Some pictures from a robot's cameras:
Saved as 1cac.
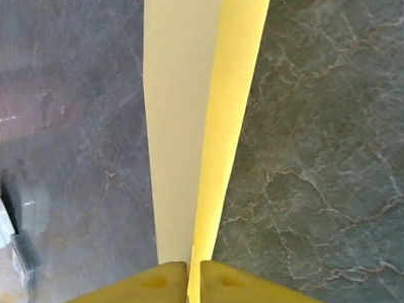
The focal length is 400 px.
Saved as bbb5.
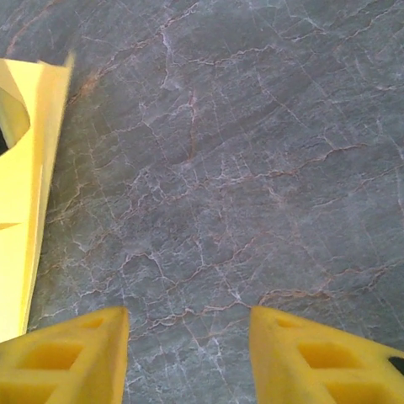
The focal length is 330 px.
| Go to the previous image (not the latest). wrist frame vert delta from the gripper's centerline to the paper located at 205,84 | up 2.4 centimetres |
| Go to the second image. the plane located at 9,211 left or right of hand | left |
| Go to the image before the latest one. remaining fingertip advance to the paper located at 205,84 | 7.1 centimetres |
